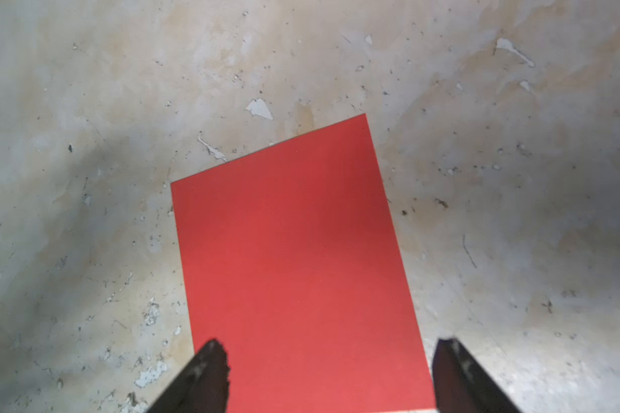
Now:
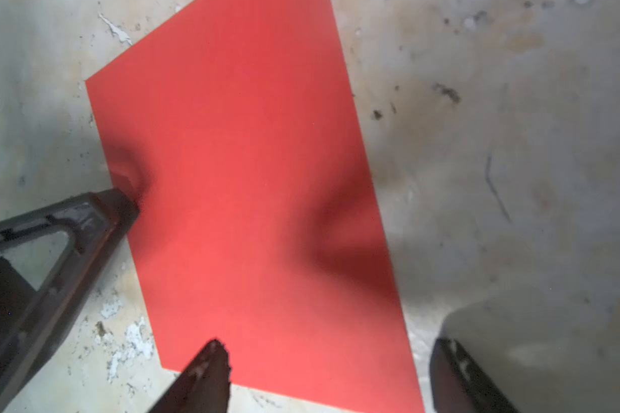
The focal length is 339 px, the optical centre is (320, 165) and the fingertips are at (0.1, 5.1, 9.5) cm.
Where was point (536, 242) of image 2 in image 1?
[489, 278]
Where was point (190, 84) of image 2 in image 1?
[273, 189]
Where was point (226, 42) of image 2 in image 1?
[306, 167]
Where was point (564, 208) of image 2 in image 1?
[500, 259]
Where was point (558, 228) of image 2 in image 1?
[499, 269]
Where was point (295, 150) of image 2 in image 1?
[350, 231]
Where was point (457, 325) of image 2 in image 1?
[454, 331]
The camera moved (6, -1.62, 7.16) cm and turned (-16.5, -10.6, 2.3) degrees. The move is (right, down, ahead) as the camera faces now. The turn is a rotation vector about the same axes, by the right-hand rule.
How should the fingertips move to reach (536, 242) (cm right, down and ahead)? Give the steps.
In image 1: (489, 278)
Lens distortion: small, but non-square pixels can throw off triangulation
Depth ≈ 8.0 cm
Right of the camera = (x - centre x) · depth / focal length = (536 - 320) · 8.0 / 339 = 5.1 cm
Down from the camera = (y - centre y) · depth / focal length = (242 - 165) · 8.0 / 339 = 1.8 cm
Offset = (right, down, depth) - fingertips = (5.1, 1.8, 8.0) - (0.1, 5.1, 9.5) = (5.0, -3.3, -1.5) cm
Would closing now pinch that exact spot? no
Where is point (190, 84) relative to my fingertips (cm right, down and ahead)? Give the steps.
In image 1: (273, 189)
Lens distortion: small
Without the rotation = (273, 189) rotated by (16.5, 10.6, -2.3) degrees = (335, 91)
Parallax in x = 335 - 190 = 145 px
Pixels from centre = 335 - 320 = 15 px
Depth = (focal length · move right - pixels from centre · move ahead) / parallax = (339 · 6 - 15 · 7.16) / 145 = (2034 - 107.4) / 145 = 1926.6 / 145 = 13.3 cm
Right of the camera ≈ -5.1 cm
Down from the camera ≈ -3.0 cm
Offset = (right, down, depth) - fingertips = (-5.1, -3.0, 13.3) - (0.1, 5.1, 9.5) = (-5.2, -8.1, 3.8) cm
Would closing now pinch that exact spot? no
